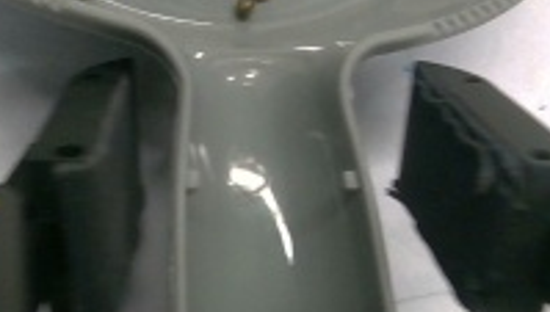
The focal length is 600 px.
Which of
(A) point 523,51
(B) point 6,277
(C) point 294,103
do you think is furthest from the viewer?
(A) point 523,51

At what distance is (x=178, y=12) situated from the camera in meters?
0.117

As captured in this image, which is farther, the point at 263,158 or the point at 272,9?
the point at 272,9

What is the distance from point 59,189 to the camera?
2.45 inches

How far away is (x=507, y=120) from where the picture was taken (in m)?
0.076

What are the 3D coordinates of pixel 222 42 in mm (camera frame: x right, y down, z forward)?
(-9, -20, 104)

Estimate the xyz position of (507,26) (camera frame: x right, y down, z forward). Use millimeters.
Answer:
(56, -32, 151)

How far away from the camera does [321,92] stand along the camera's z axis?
0.096 meters

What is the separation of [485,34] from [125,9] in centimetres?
8.6

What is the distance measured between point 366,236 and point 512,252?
20mm

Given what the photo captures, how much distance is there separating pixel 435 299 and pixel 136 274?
0.191 feet

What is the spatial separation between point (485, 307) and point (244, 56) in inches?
2.08

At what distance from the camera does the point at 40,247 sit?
0.064 m

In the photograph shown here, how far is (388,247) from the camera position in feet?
0.397

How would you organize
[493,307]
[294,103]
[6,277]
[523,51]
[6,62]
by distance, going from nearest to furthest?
1. [6,277]
2. [493,307]
3. [294,103]
4. [6,62]
5. [523,51]

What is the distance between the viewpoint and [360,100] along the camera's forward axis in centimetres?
13.3

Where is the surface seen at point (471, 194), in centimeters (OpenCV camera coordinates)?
(2.3, 0.5, 7.3)

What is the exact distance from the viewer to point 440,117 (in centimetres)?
8.0

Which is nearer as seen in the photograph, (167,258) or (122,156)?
(122,156)

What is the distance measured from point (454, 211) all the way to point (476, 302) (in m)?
0.011

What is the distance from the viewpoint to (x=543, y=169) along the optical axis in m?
0.065

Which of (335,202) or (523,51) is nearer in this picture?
(335,202)
